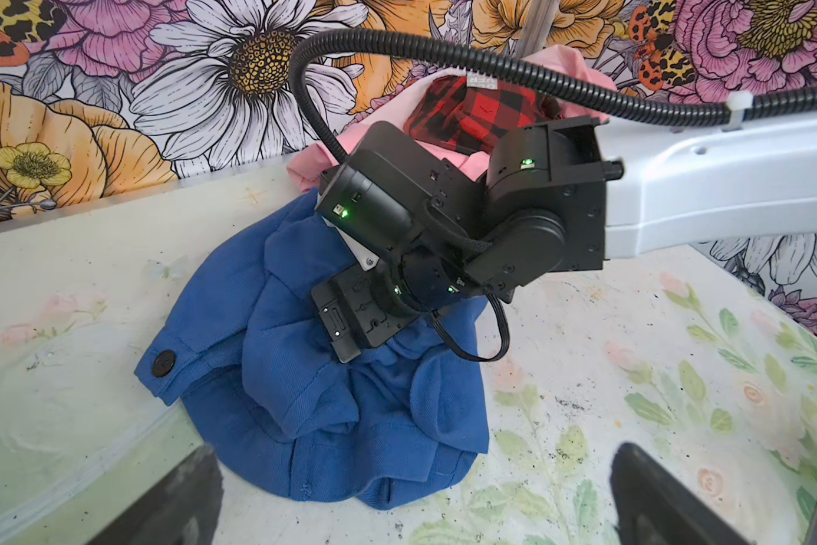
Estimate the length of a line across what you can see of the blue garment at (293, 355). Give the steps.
Physical size: about 26.9 cm
Edge pixels: (205, 261), (423, 495)
Size in the image = sqrt((423 - 205)^2 + (495 - 261)^2) = 320 px
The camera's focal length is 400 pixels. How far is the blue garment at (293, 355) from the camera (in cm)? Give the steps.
Distance = focal length * physical size / size in the image = 400 * 26.9 / 320 = 33.6 cm
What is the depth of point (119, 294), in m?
0.411
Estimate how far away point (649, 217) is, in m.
0.202
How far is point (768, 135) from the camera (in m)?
0.182
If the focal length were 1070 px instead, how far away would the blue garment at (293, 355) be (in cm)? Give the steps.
Distance = focal length * physical size / size in the image = 1070 * 26.9 / 320 = 89.9 cm
